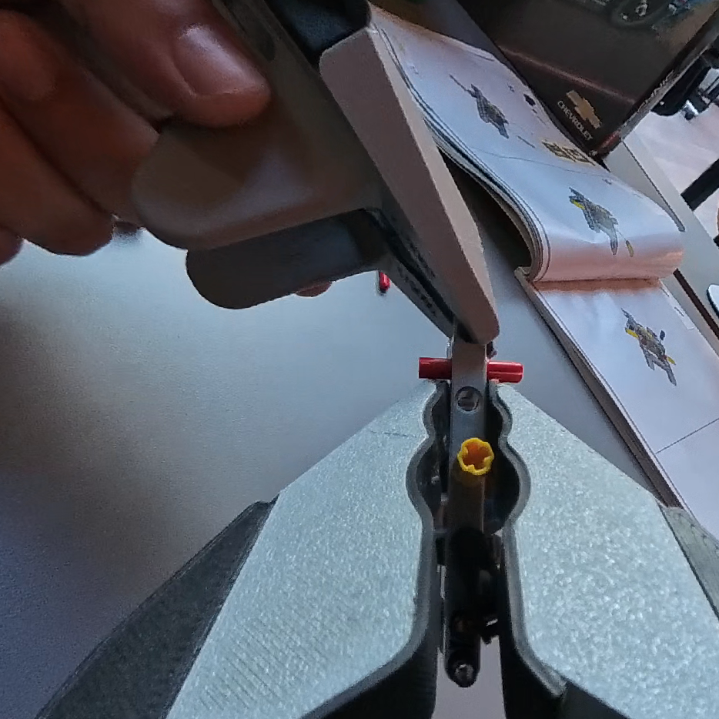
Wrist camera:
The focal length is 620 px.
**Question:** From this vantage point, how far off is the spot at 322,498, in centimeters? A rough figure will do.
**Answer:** From the viewpoint of this photo, the spot at 322,498 is 10 centimeters away.

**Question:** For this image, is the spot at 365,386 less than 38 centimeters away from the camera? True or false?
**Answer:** true

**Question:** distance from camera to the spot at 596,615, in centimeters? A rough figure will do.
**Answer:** The spot at 596,615 sits 7 centimeters from the camera.

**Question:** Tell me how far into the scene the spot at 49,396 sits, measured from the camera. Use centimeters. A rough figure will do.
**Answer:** From the viewpoint of this photo, the spot at 49,396 is 20 centimeters away.

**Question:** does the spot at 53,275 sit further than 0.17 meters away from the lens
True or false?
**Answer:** true

